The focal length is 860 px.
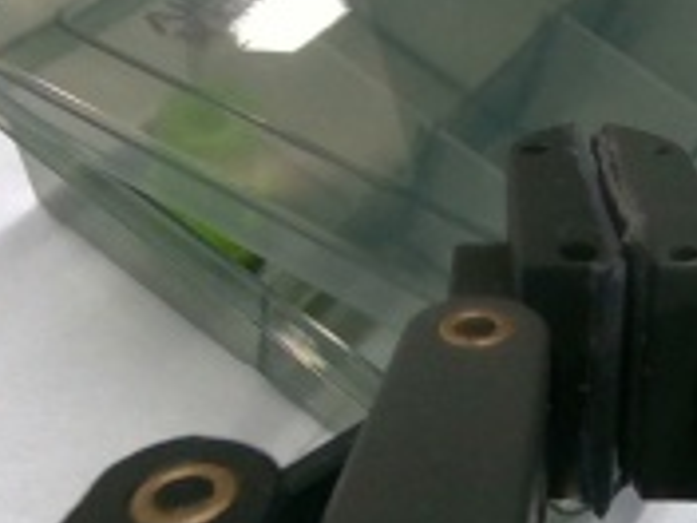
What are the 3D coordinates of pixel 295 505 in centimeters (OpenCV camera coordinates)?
(-0.4, 1.9, 7.0)

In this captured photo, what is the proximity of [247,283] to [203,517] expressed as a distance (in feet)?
0.279

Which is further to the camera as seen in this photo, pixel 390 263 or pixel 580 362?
pixel 390 263

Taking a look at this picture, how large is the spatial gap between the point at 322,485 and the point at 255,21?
0.433 ft

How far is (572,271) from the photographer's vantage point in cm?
8.4

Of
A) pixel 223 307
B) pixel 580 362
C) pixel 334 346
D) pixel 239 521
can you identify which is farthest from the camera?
pixel 223 307

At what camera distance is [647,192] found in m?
0.096

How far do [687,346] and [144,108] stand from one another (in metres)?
0.115

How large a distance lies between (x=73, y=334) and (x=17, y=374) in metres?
0.012

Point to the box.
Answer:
(485,21)

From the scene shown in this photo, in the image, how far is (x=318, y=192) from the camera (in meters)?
0.164

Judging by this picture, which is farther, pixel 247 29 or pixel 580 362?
pixel 247 29

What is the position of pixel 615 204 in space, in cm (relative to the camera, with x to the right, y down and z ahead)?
(3.1, -0.7, 9.6)

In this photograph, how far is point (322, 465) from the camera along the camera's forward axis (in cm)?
7.6

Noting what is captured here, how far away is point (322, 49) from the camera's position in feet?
0.608

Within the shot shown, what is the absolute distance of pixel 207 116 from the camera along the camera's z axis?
16.8 centimetres

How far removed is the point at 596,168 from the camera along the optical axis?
10.8 centimetres

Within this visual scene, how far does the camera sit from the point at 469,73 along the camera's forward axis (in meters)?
0.191
